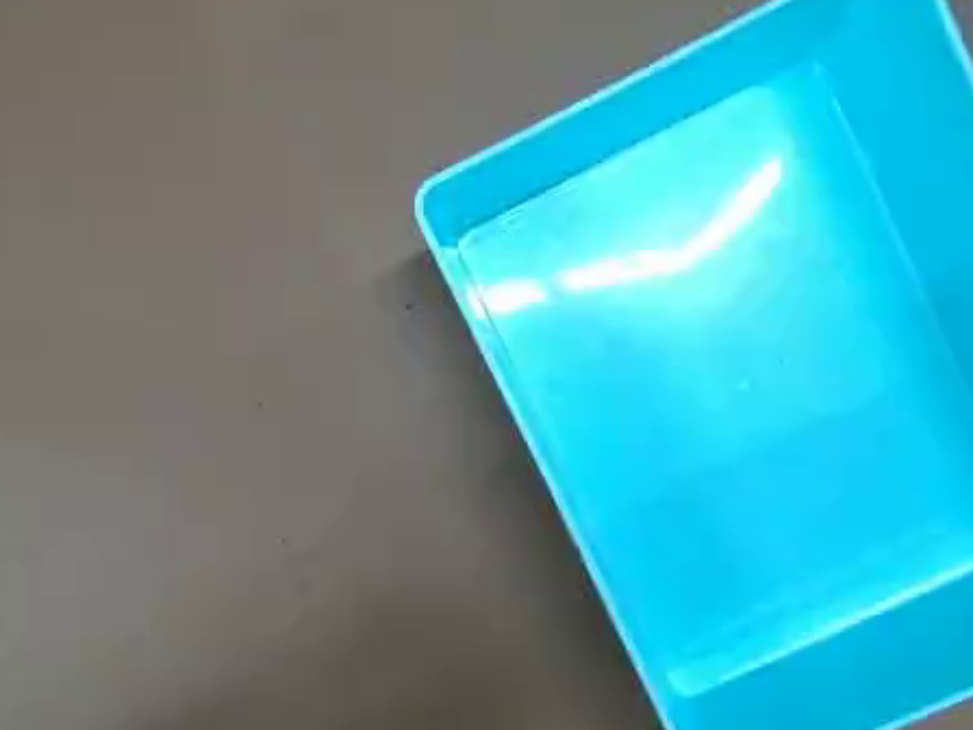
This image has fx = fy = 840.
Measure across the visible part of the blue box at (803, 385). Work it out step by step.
Real size ~ 31.9 cm
Endpoints: (659, 61), (946, 706)
Apparent size = sqrt((946 - 659)**2 + (706 - 61)**2) = 706 px
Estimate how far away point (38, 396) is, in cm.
50.0
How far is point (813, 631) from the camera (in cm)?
48.0
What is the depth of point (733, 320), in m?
0.467
